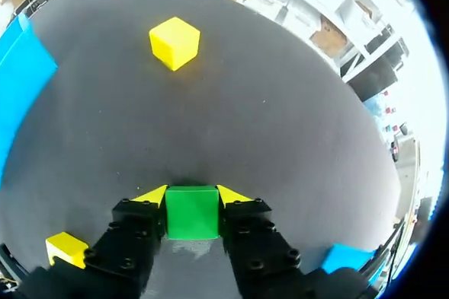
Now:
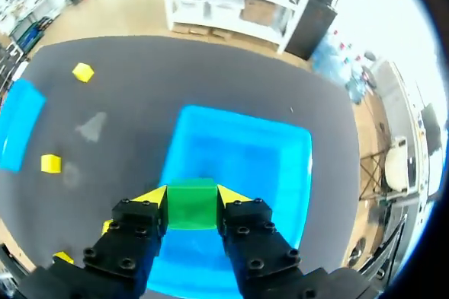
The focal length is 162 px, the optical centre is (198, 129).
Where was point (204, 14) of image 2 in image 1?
[277, 17]
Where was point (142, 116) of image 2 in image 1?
[307, 221]
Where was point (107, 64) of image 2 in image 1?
[236, 50]
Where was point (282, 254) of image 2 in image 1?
on the gripper
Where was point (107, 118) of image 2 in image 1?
hidden
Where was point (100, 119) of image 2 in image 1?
hidden
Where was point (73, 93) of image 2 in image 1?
[129, 82]
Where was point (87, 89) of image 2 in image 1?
[177, 92]
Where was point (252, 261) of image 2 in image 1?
on the gripper
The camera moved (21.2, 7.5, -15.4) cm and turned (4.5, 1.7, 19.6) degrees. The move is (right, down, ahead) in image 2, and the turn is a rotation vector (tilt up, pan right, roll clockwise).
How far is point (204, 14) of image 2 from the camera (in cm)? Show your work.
In image 1: (277, 17)
Lens distortion: too large to triangulate
Depth ≈ 119.5 cm
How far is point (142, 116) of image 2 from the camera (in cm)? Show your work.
In image 1: (307, 221)
Lens distortion: too large to triangulate
Depth ≈ 25.6 cm
